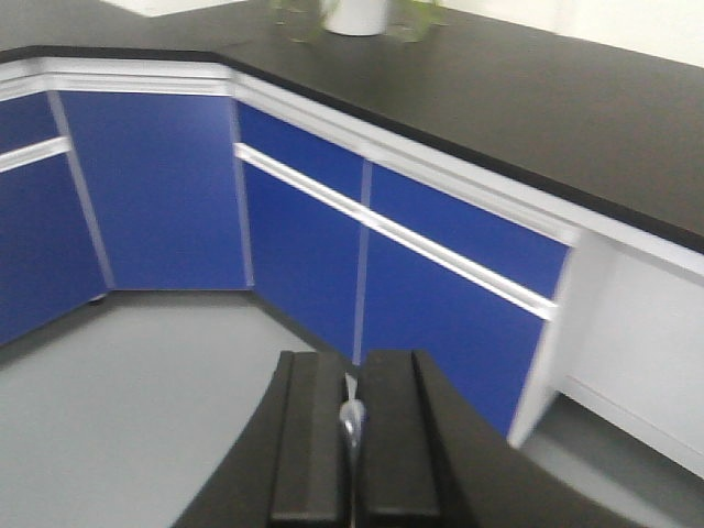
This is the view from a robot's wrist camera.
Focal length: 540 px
- Range to the surface at 270,433?
- roughly 0.09 metres
- Range to the surface at 29,241?
- roughly 1.26 metres
- Range to the surface at 246,316?
- roughly 1.52 metres
- Range to the surface at 131,495?
- roughly 1.10 metres
- Range to the surface at 241,319?
- roughly 1.51 metres
- Range to the surface at 264,322?
- roughly 1.50 metres
- Say the depth of the surface at 155,393.
- roughly 1.30 metres
